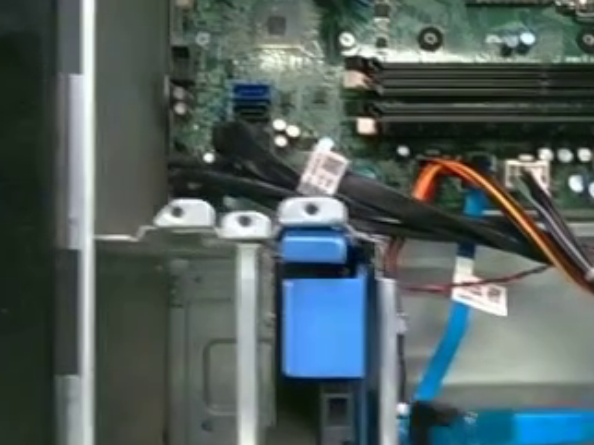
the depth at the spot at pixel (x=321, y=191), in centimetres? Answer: 27.5 centimetres
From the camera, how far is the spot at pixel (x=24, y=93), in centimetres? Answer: 19.2 centimetres
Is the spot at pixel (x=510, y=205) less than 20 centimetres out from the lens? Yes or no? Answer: no
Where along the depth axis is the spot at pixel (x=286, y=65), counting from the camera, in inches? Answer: 13.7 inches
